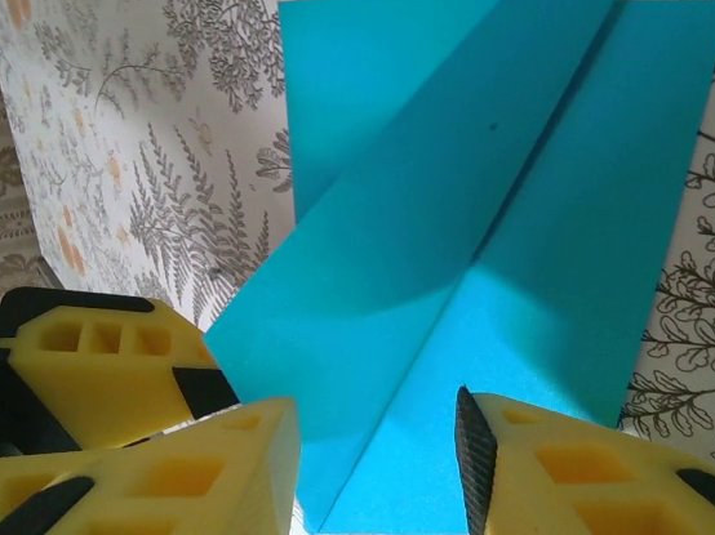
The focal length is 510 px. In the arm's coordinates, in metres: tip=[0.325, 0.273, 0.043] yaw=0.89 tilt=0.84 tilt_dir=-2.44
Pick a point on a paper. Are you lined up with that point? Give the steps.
Paper: pixel (501, 186)
Where the gripper would land if it went straight down: (480, 355)
Offset right in the image ≈ 0.005 m
Offset up in the image ≈ 0.040 m
Image right, in the arm's axes = (cos(yaw), sin(yaw)) = (cos(0.89), sin(0.89)) = (0.629, 0.777)
Image up, in the arm's axes = (-sin(yaw), cos(yaw)) = (-0.777, 0.629)
Move = offset right · image right + offset up · image up = 0.005 · (0.629, 0.777) + 0.040 · (-0.777, 0.629) = (-0.028, 0.029) m
New position = tip + move = (0.325, 0.273) + (-0.028, 0.029) = (0.297, 0.302) m
Length of the move = √((-0.028)² + 0.029²) = 0.040 m
Lined up (within 0.02 m)? 0.040 ≥ 0.02, so no
